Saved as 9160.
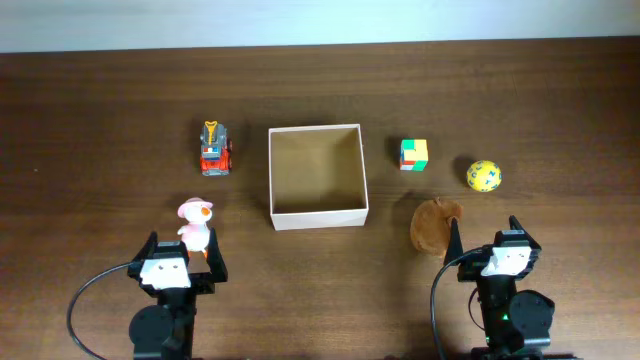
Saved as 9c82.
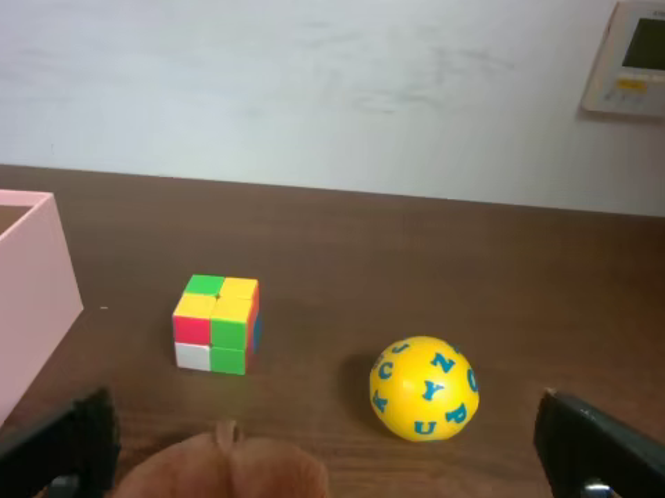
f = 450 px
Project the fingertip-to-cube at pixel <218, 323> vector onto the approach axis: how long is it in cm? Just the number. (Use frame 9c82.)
17.7
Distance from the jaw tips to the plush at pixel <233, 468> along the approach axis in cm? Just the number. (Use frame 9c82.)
6.4
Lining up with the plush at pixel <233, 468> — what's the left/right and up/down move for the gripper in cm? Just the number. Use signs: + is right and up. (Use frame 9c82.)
[-4.3, -9.6]
